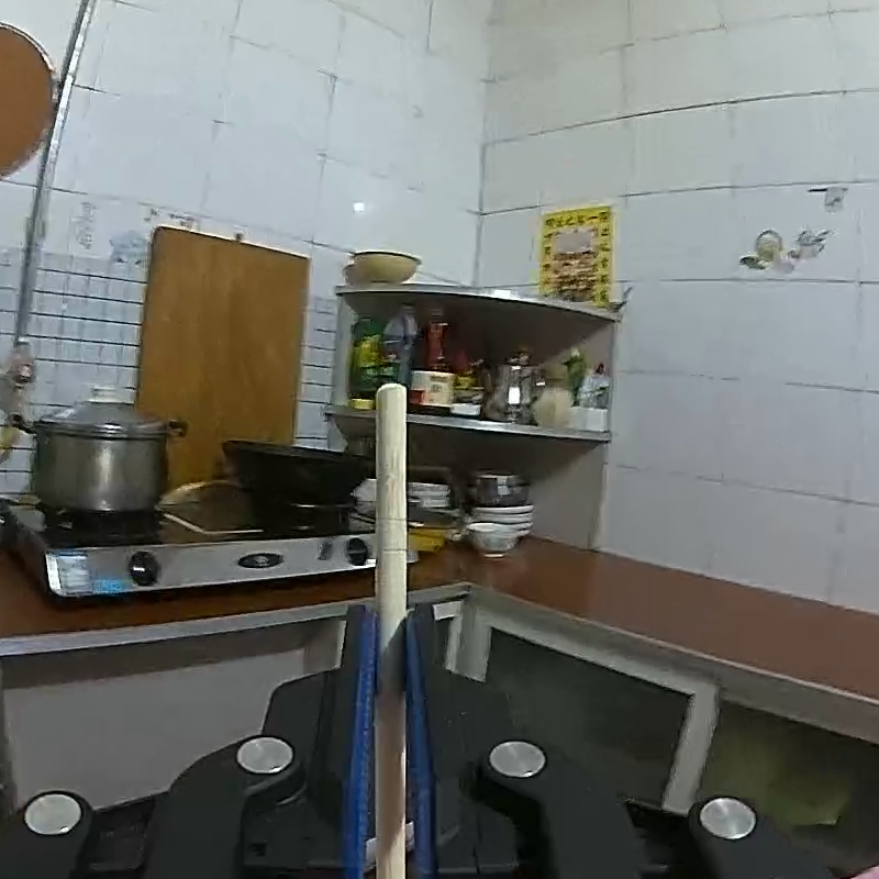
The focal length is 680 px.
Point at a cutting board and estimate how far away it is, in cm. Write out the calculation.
Pixel: (220, 342)
Edge pixels: (210, 477), (230, 238)
Apparent size = sqrt((230 - 210)^2 + (477 - 238)^2) = 240 px
True size: about 56.4 cm
Distance from the camera = focal length * true size / apparent size = 680 * 56.4 / 240 = 159.8 cm
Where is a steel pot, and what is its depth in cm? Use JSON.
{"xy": [98, 451], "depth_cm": 100.9}
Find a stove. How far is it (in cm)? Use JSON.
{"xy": [213, 540], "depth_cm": 107.0}
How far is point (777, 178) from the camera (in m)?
1.363
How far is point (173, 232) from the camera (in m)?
1.418
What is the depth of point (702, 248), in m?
1.532
